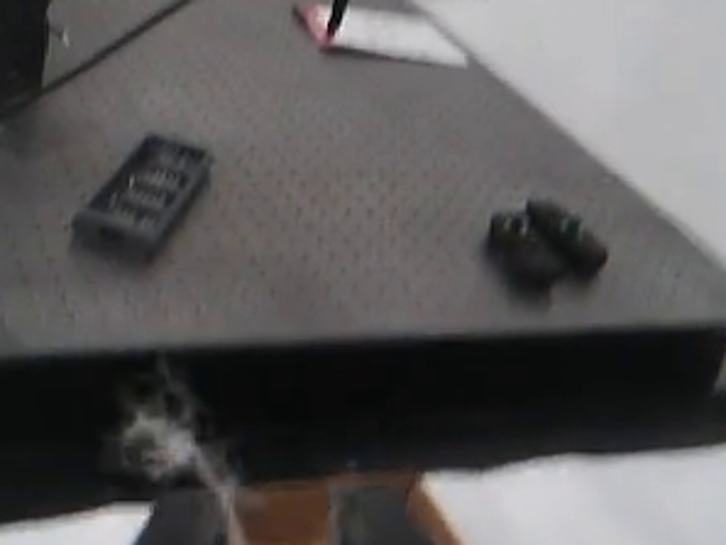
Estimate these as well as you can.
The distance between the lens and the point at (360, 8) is 63.1 inches.
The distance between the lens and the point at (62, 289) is 35.1 inches.
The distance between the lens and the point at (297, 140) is 47.9 inches.
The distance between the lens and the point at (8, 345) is 32.4 inches.
